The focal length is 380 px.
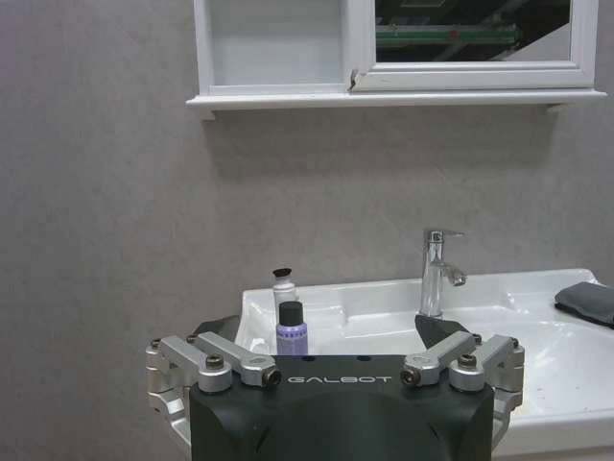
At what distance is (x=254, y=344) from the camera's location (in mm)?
660

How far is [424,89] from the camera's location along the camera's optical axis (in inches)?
27.68

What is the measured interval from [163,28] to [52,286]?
592mm

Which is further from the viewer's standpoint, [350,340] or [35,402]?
[35,402]

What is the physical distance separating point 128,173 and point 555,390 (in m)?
0.938

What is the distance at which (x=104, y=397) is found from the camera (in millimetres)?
842

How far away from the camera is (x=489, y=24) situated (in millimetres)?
733

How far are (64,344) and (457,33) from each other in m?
1.048

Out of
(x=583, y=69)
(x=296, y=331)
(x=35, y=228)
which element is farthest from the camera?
(x=35, y=228)

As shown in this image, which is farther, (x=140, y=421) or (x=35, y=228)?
(x=140, y=421)

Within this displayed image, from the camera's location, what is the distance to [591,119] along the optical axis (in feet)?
2.800

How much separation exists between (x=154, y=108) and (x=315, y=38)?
1.192 ft

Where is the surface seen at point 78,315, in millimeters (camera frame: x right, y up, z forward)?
(-504, -175, 815)

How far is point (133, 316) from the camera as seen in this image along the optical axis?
82.4 cm

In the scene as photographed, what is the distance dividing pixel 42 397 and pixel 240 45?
0.879m

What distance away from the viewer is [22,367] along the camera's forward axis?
0.820 metres

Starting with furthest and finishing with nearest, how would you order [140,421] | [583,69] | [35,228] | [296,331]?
[140,421] → [35,228] → [583,69] → [296,331]

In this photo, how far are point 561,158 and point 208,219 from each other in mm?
812

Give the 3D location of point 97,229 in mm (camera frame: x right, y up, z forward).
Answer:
(-450, 13, 797)

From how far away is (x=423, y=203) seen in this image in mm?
844

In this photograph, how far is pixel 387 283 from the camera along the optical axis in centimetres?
83.8

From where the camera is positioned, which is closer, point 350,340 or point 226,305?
point 350,340

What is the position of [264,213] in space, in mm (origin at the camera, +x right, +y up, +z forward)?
(-96, 47, 819)
